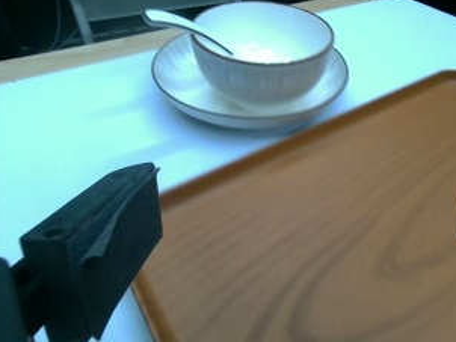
[request] How wide must the gripper open to fit around the bowl? Give it in centimetres.
[reply] 10.0
[request] camera to the round white plate distance pls
Give it in centimetres.
[reply] 31.5
[request] How far is the spoon from me, looking through this camera? Give it in centimetres.
[reply] 22.7
